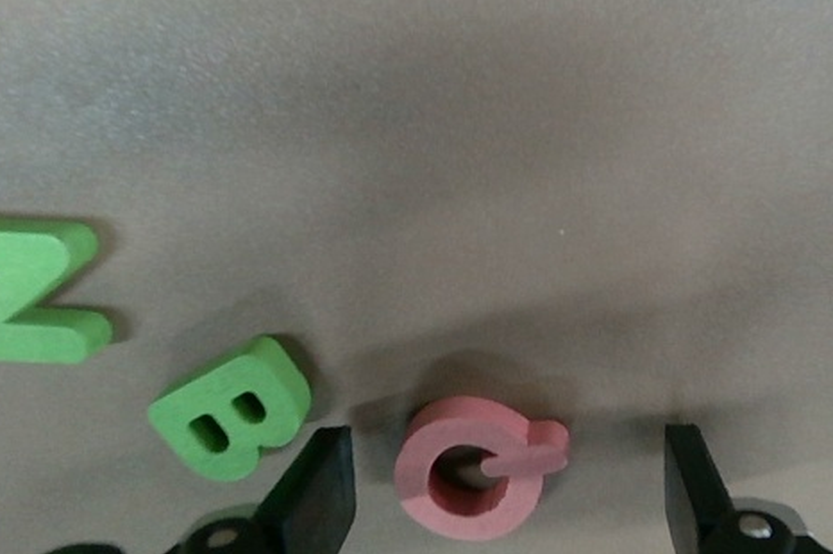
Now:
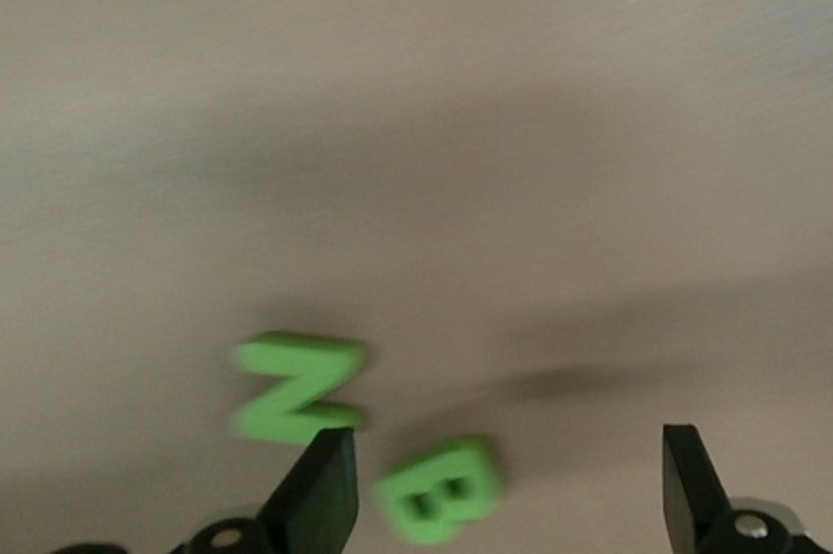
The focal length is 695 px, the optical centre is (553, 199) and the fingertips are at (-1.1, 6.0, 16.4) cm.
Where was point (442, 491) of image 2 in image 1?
[242, 411]
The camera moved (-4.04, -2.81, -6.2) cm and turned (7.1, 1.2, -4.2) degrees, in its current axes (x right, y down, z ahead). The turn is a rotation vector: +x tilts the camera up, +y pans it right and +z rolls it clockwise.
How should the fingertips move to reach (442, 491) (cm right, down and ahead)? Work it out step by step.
Same point in image 1: (242, 411)
Lens distortion: small
With the camera's turn undone = (242, 411) rotated by (-7.1, -1.2, 4.2) degrees = (191, 486)
Disparity in x = 191 - 442 = -251 px
Pixels from centre = 191 - 553 = -362 px
Depth = (focal length * move right - pixels from centre * move ahead) / disparity = (695 * (-4.04) - (-362) * (-6.2)) / (-251) = (-2807.8 - 2244.4) / (-251) = -5052.2 / (-251) = 20.1 cm
Right of the camera = (x - centre x) * depth / focal length = (442 - 553) * 20.1 / 695 = -3.2 cm
Down from the camera = (y - centre y) * depth / focal length = (491 - 199) * 20.1 / 695 = 8.4 cm
From the fingertips = (right, down, depth) - fingertips = (-3.2, 8.4, 20.1) - (-1.1, 6.0, 16.4) = (-2.1, 2.4, 3.7) cm
If I closed now, would that point be between the fingertips? no
